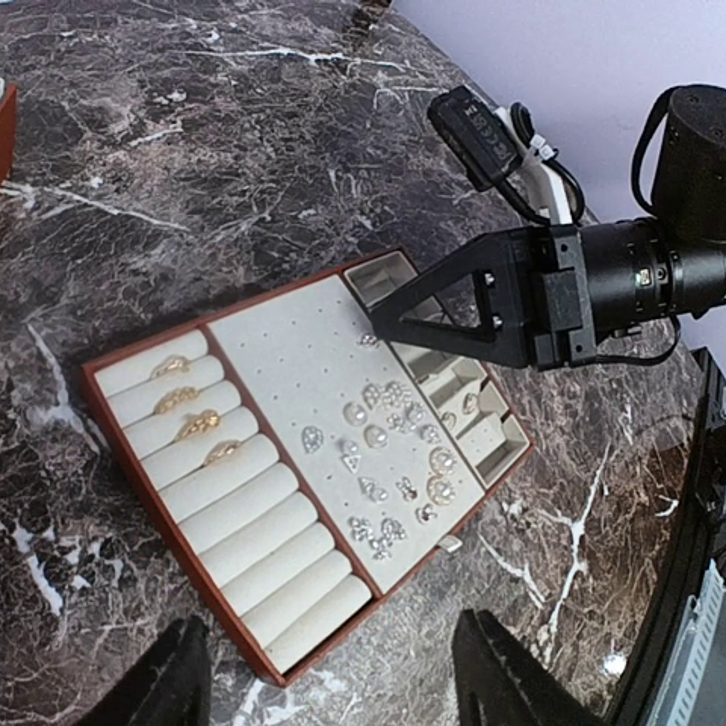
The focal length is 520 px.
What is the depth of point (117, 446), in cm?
20.1
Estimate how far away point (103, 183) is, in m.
0.268
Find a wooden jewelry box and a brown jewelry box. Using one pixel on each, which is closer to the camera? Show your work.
Wooden jewelry box: pixel (301, 454), depth ≈ 22.9 cm
Brown jewelry box: pixel (254, 654), depth ≈ 18.2 cm
Comparison: 18.2 < 22.9
Closer: brown jewelry box
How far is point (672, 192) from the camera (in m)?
0.190
